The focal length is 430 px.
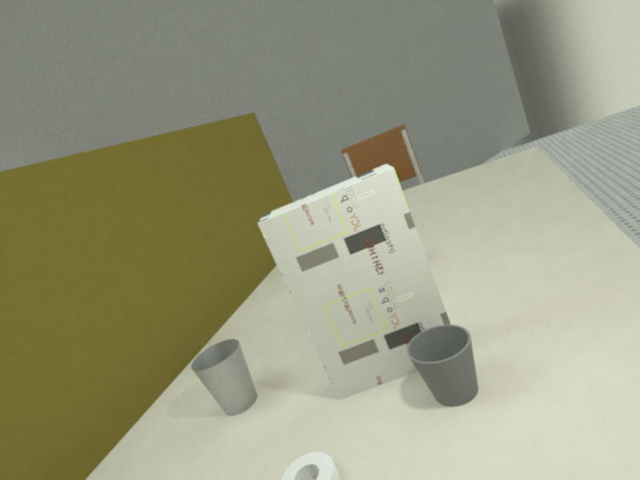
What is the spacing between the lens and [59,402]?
797mm

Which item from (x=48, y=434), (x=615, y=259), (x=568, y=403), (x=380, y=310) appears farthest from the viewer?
(x=48, y=434)

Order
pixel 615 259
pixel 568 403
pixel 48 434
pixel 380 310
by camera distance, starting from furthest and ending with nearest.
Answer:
1. pixel 48 434
2. pixel 615 259
3. pixel 380 310
4. pixel 568 403

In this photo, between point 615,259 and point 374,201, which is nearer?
point 374,201

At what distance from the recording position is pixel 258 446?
0.62 m

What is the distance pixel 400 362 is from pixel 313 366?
193 mm

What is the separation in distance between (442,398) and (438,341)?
7.5cm

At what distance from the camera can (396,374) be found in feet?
2.07

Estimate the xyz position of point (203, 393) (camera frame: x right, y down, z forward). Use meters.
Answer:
(-0.225, 0.297, 0.831)

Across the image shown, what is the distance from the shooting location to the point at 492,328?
65.6 cm

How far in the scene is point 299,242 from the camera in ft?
1.89

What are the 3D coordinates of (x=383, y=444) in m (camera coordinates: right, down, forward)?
(0.078, 0.250, 0.525)

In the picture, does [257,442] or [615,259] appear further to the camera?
[615,259]

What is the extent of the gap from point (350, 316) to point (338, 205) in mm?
160

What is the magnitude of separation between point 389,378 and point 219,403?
28.8 centimetres

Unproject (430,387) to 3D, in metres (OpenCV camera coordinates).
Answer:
(0.139, 0.186, 0.540)

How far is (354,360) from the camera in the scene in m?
0.62

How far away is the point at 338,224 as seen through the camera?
1.876ft

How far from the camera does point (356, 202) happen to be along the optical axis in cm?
56.4

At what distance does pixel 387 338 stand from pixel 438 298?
9.3cm

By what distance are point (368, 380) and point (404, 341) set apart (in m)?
0.08

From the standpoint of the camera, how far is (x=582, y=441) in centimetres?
42.5

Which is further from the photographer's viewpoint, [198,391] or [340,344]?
[198,391]
